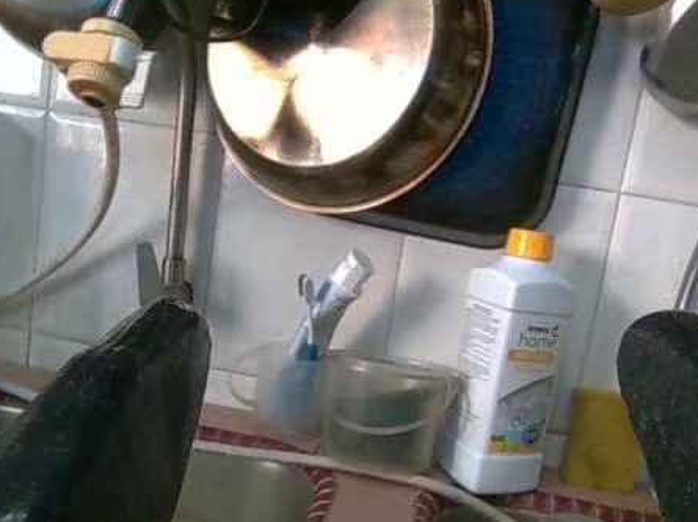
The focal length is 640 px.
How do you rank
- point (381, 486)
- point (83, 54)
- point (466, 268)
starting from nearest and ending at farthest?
point (83, 54) < point (381, 486) < point (466, 268)

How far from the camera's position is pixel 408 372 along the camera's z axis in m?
0.513

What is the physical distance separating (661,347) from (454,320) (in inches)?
20.99

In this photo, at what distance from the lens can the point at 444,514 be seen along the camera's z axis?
506 mm

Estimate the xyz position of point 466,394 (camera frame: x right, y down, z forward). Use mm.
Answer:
(101, 115, 536)

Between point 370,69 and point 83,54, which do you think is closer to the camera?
point 83,54

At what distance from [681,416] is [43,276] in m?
0.682

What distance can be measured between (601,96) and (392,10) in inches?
8.48

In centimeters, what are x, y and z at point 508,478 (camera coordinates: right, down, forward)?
(13.7, 18.6, 52.6)

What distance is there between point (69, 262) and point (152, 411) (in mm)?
647

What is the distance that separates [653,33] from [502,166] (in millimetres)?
159

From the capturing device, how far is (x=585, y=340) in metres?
0.598

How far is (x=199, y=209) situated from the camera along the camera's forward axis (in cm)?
64.2

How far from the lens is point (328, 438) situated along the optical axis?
0.535 metres

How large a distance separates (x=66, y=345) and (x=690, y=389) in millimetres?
692

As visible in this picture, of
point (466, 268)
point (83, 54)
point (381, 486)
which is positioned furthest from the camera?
point (466, 268)

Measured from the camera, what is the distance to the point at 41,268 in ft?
2.205

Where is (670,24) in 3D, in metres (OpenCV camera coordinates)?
(0.254, -0.186, 0.504)

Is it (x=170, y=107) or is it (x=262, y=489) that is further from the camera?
(x=170, y=107)

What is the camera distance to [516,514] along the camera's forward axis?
0.517 meters

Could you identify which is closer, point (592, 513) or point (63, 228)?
point (592, 513)

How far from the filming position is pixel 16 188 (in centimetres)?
67.2

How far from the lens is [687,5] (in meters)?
0.495
